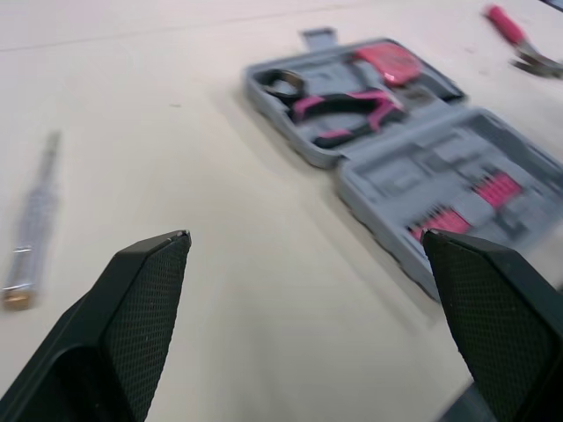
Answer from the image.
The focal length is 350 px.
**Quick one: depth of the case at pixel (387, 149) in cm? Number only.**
26.5

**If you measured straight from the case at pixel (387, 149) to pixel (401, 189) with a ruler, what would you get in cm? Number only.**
3.7

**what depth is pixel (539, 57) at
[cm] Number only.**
44.9

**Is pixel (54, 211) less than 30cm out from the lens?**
yes

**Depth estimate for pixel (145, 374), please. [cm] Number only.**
7.1

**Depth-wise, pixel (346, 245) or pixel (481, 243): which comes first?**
pixel (481, 243)

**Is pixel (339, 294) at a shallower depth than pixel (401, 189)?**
yes

